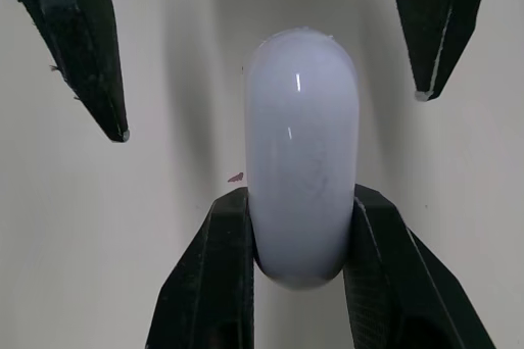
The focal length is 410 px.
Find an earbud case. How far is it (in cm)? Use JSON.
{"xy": [300, 147], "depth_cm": 6.8}
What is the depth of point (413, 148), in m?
0.17
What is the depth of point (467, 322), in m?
0.06
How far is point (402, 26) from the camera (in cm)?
10.0
